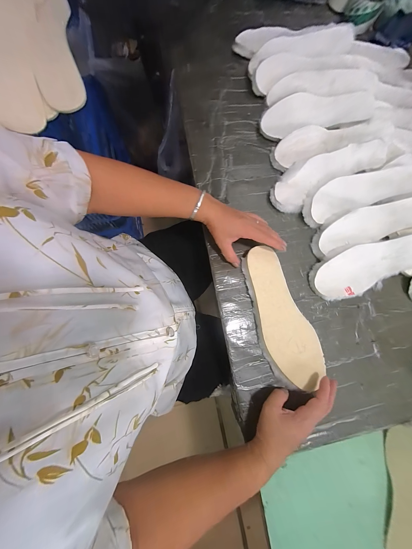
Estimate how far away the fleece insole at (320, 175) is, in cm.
43.7
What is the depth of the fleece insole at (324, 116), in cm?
45.8
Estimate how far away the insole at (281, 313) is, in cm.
37.3
